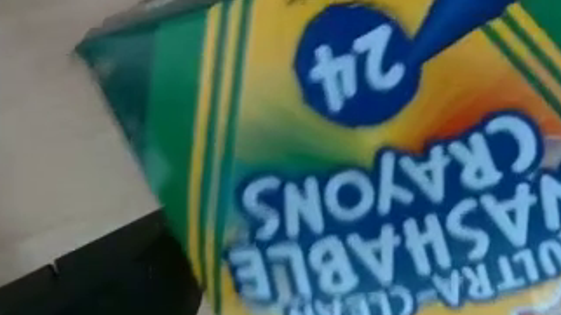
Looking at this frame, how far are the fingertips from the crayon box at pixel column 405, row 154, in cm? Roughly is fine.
4 cm.
